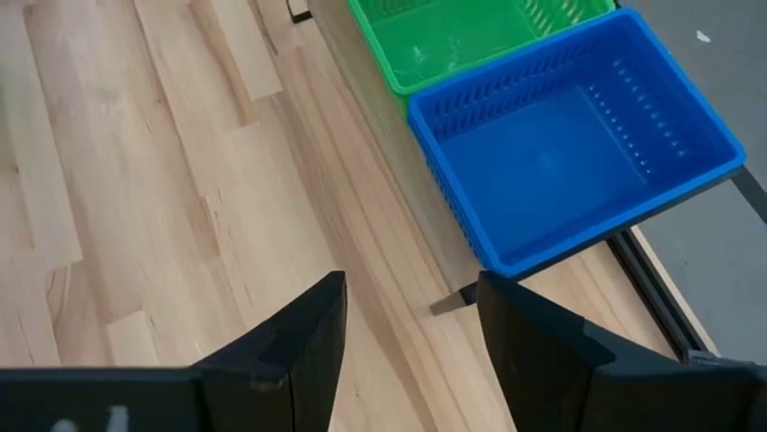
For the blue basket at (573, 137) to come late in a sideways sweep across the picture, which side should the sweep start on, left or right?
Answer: left
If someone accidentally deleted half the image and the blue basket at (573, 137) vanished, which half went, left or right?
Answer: right
